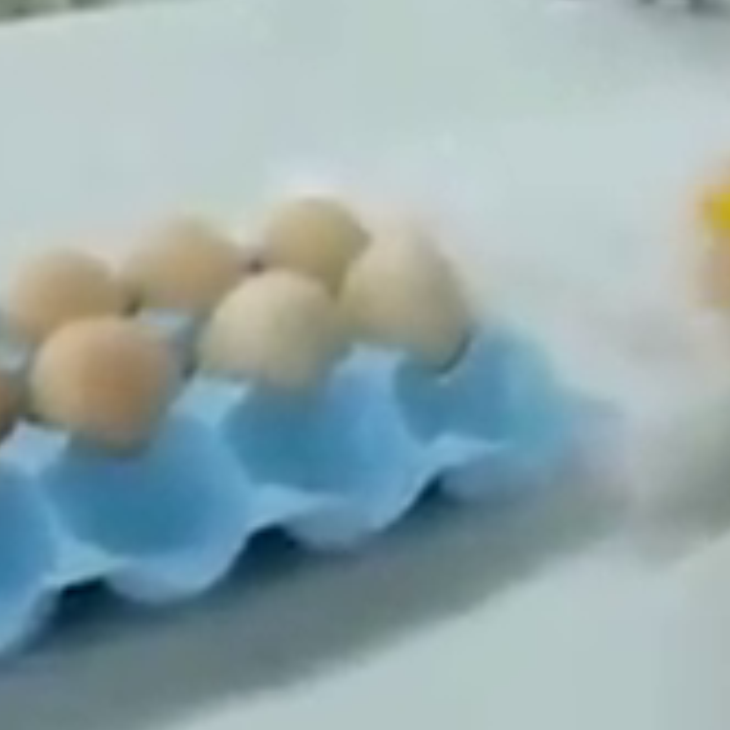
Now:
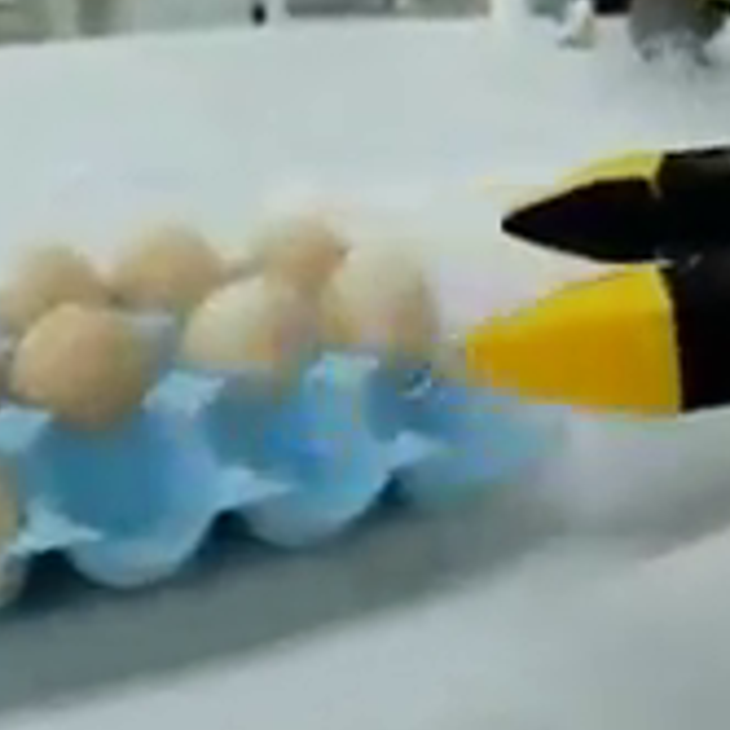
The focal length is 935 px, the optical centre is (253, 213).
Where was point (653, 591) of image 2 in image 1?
[696, 579]
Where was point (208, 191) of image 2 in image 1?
[213, 168]
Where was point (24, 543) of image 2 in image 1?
[54, 573]
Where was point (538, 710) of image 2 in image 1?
[588, 713]
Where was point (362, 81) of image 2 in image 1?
[360, 41]
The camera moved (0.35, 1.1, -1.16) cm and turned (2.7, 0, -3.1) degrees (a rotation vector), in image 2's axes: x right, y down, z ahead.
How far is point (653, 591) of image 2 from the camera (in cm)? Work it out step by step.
In image 1: (696, 579)
Lens distortion: too large to triangulate
Estimated depth ≈ 22.0 cm
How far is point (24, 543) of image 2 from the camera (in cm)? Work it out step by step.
In image 1: (54, 573)
Lens distortion: too large to triangulate
Estimated depth ≈ 19.2 cm
